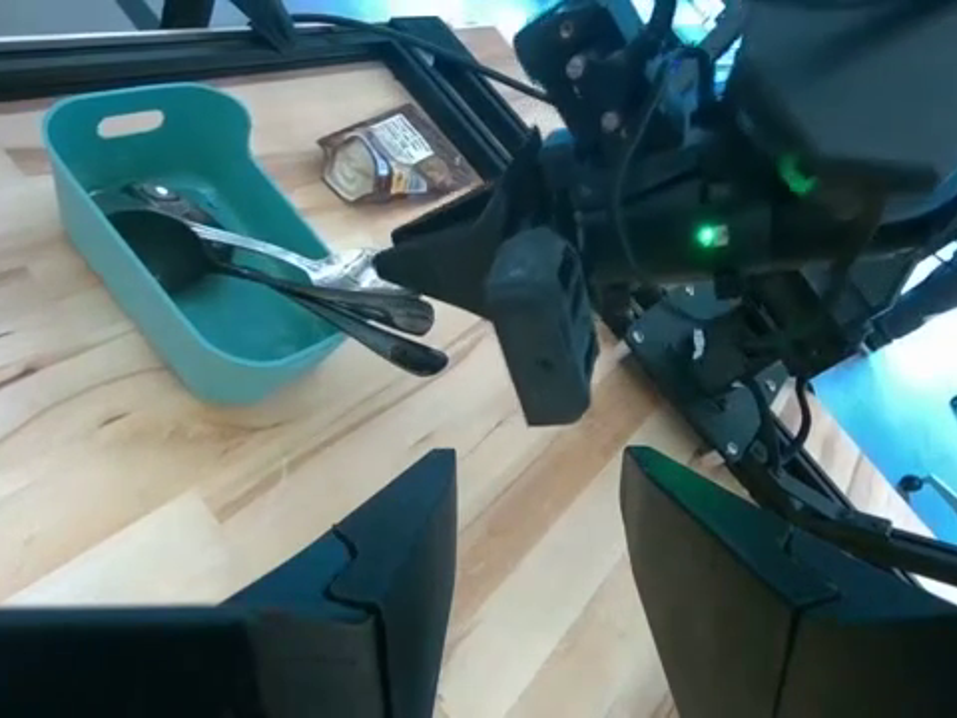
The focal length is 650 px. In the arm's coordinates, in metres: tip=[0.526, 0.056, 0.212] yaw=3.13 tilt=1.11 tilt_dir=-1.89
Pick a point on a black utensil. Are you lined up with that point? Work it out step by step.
Black utensil: at (182, 258)
Where the gripper would land, going straight down: (235, 705)
Error right in the picture: about -0.078 m
Error up in the picture: about 0.185 m
Picture right, in the arm's axes = (cos(yaw), sin(yaw)) = (cos(3.13), sin(3.13)) = (-1.000, 0.012)
Picture up, in the arm's axes = (-sin(yaw), cos(yaw)) = (-0.012, -1.000)
Move = error right * picture right + error up * picture up = -0.078 * (-1.000, 0.012) + 0.185 * (-0.012, -1.000) = (0.076, -0.186) m
Goal = tip + move = (0.526, 0.056) + (0.076, -0.186) = (0.602, -0.130) m
Length of the move = sqrt(0.076^2 + (-0.186)^2) = 0.201 m
Lined up (within 0.02 m)? 0.201 >= 0.02, so no
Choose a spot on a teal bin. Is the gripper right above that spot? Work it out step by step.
Teal bin: at (232, 336)
Where the gripper would land, going straight down: (235, 705)
Error right in the picture: about -0.044 m
Error up in the picture: about 0.165 m
Picture right, in the arm's axes = (cos(yaw), sin(yaw)) = (cos(3.13), sin(3.13)) = (-1.000, 0.012)
Picture up, in the arm's axes = (-sin(yaw), cos(yaw)) = (-0.012, -1.000)
Move = error right * picture right + error up * picture up = -0.044 * (-1.000, 0.012) + 0.165 * (-0.012, -1.000) = (0.042, -0.166) m
Goal = tip + move = (0.526, 0.056) + (0.042, -0.166) = (0.568, -0.110) m
Length of the move = sqrt(0.042^2 + (-0.166)^2) = 0.171 m
Lined up (within 0.02 m)? 0.171 >= 0.02, so no
